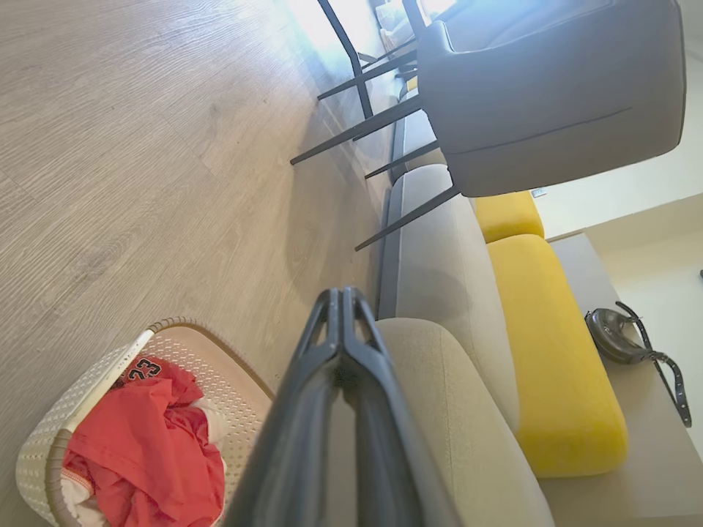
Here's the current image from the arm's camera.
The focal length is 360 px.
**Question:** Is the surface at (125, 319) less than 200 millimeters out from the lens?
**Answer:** no

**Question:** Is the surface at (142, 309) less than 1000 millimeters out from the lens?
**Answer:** yes

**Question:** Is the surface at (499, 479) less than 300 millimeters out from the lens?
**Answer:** no

